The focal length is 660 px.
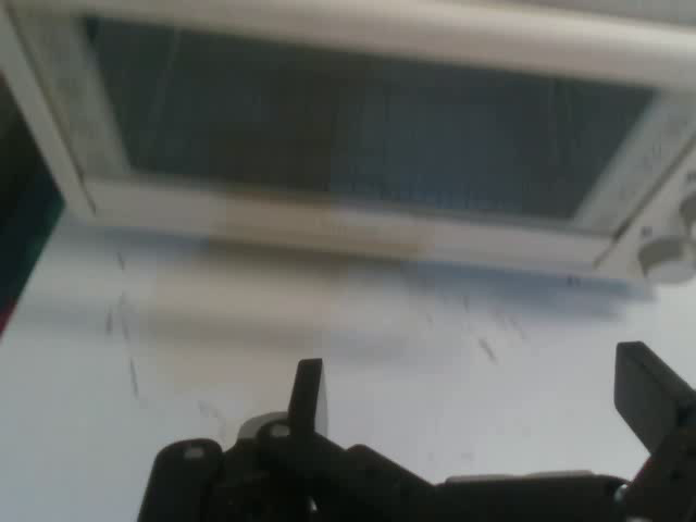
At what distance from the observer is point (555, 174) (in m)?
0.438

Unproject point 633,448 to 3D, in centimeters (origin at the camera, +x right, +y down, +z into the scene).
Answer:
(21.1, 14.0, 49.3)

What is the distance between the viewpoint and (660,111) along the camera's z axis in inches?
14.79

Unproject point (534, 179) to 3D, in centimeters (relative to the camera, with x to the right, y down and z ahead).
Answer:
(12.5, -5.4, 44.6)

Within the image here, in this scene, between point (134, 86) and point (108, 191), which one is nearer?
point (134, 86)

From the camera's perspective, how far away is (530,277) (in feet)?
1.840

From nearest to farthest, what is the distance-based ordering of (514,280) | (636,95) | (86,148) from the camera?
(636,95)
(86,148)
(514,280)

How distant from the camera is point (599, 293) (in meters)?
0.558

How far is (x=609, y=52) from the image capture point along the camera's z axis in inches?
10.90

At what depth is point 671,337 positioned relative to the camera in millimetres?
542

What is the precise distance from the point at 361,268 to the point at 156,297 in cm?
16.7

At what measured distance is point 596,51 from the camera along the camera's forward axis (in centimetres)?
27.6

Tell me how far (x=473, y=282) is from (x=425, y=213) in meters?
0.100

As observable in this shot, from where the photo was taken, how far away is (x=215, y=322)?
20.24 inches

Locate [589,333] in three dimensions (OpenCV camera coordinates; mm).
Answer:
(196, 60, 539)

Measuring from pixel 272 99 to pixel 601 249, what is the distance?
0.896 ft

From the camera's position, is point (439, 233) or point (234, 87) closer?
point (234, 87)

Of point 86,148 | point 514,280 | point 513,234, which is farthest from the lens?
point 514,280

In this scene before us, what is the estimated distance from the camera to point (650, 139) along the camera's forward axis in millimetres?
397

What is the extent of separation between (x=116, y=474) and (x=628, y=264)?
15.87 inches

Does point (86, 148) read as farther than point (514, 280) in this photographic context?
No

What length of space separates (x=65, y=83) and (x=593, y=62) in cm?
28.6

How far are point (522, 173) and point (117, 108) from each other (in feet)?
0.858
